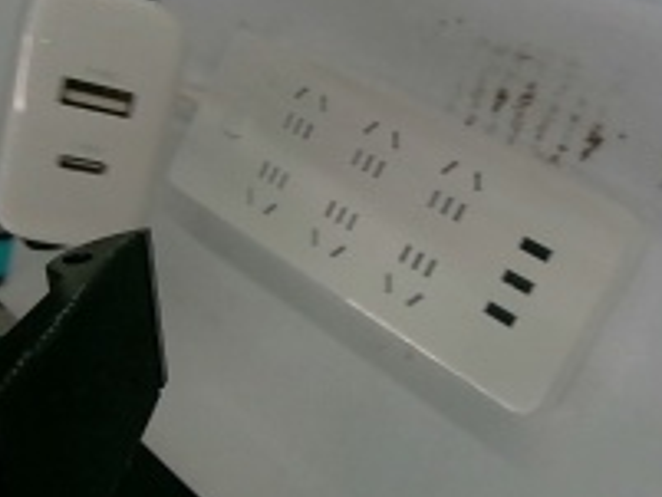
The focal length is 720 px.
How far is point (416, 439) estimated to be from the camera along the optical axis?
30.7cm

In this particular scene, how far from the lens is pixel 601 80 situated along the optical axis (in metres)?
0.286

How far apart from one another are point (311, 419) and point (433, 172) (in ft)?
0.421

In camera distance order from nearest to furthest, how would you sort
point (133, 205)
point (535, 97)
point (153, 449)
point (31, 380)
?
point (31, 380) → point (133, 205) → point (535, 97) → point (153, 449)

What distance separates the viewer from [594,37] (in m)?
0.289

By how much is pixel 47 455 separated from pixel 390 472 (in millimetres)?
257

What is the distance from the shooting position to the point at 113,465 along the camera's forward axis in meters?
0.086

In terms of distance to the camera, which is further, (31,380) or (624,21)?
(624,21)

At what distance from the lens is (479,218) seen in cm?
27.6

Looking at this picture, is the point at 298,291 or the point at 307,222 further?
the point at 298,291

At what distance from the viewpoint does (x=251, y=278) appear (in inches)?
14.08

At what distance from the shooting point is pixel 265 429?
0.344 m

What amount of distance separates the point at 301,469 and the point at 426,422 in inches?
2.60

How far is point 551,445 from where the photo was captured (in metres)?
0.279

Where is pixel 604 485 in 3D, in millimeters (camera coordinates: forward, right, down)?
(268, 104, 90)

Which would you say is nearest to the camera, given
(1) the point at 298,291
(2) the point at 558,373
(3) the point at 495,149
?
(2) the point at 558,373

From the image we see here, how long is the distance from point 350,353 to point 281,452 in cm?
5.8

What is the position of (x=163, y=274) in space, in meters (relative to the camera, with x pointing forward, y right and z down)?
(0.388, -0.089, 0.014)

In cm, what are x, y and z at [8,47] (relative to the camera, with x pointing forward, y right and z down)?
(48.5, -21.6, -13.5)

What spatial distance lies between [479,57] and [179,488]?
262 millimetres

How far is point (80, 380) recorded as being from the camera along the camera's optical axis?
7.9 cm

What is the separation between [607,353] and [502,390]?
0.046 m

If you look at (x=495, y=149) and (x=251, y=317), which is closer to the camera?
(x=495, y=149)
